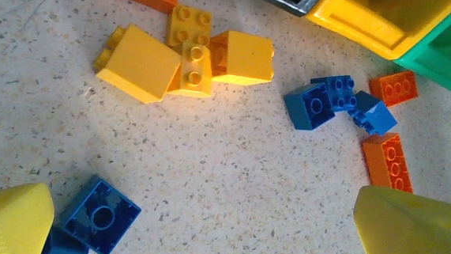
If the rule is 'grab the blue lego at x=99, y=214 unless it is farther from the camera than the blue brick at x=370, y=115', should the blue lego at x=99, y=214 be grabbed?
yes
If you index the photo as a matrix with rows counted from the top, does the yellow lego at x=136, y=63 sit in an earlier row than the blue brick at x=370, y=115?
yes
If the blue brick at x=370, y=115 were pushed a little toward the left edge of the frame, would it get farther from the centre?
no
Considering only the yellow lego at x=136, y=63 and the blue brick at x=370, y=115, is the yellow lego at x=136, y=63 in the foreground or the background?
the foreground
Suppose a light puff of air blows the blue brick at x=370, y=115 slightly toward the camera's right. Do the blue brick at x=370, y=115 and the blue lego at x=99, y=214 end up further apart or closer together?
further apart
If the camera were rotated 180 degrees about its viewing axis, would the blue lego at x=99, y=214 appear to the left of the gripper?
no
